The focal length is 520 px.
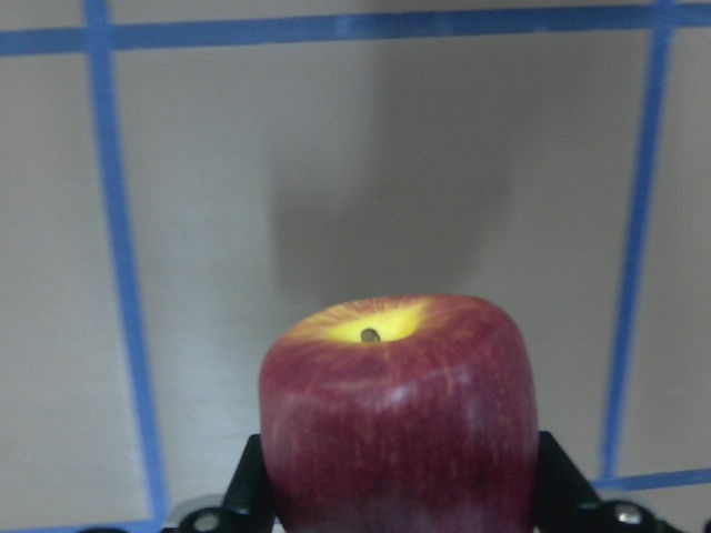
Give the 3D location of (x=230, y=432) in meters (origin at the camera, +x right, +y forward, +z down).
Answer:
(-0.063, 0.253, 0.080)

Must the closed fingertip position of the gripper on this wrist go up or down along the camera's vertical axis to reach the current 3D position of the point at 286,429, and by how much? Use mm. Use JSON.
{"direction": "up", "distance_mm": 18}

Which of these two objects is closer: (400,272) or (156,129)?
(156,129)

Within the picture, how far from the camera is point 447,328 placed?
13.2 cm

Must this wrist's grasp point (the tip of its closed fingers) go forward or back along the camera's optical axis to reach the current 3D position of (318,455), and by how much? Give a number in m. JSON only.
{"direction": "back", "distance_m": 0.040}

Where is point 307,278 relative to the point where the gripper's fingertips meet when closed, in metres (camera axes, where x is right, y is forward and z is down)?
(-0.036, 0.077, -0.053)

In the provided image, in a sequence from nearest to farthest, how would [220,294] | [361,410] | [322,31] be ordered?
[361,410]
[322,31]
[220,294]

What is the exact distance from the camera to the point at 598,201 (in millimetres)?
240

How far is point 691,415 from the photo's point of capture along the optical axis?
0.897ft

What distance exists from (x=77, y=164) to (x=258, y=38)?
9.3 cm

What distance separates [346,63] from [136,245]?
4.75 inches

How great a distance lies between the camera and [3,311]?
22.9cm

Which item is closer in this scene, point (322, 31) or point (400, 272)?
point (322, 31)

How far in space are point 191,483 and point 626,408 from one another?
0.226 metres

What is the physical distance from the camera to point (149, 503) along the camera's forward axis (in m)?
0.258

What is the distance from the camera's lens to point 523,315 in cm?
25.1

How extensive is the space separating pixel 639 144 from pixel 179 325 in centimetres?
22.7

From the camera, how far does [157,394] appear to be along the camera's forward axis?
24.5 cm

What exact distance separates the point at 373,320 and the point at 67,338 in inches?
6.57

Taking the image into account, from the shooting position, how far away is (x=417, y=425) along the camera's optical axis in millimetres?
115

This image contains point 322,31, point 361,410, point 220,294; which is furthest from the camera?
point 220,294

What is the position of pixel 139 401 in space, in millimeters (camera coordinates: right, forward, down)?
(-104, 245, 63)

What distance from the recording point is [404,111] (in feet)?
0.733

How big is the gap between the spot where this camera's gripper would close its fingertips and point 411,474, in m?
0.046

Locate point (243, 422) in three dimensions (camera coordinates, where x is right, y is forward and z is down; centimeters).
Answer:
(-5.6, 25.2, 7.5)

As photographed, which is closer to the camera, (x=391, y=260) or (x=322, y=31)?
(x=322, y=31)

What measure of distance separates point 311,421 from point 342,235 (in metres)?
0.124
